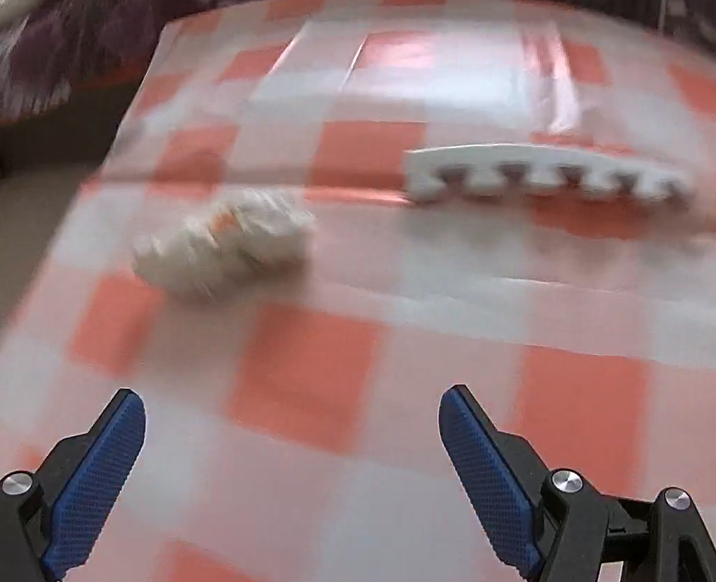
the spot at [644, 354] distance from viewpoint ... 6 inches
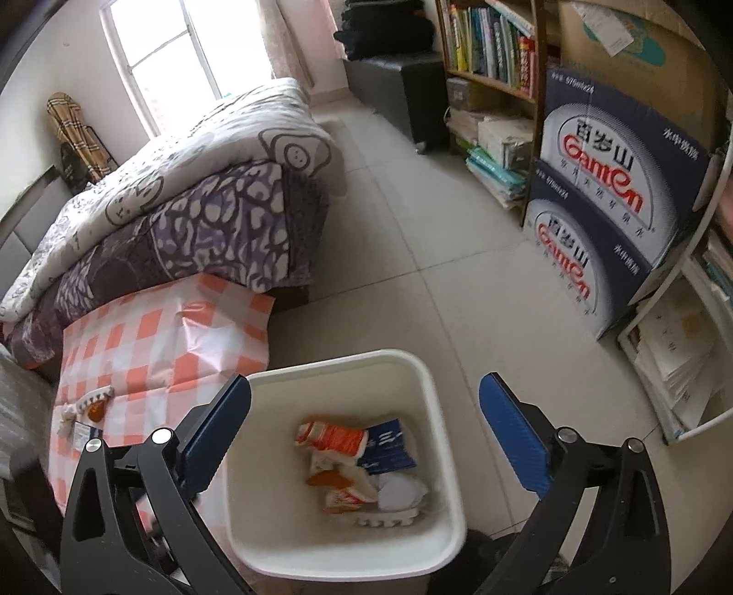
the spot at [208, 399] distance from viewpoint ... 11 inches
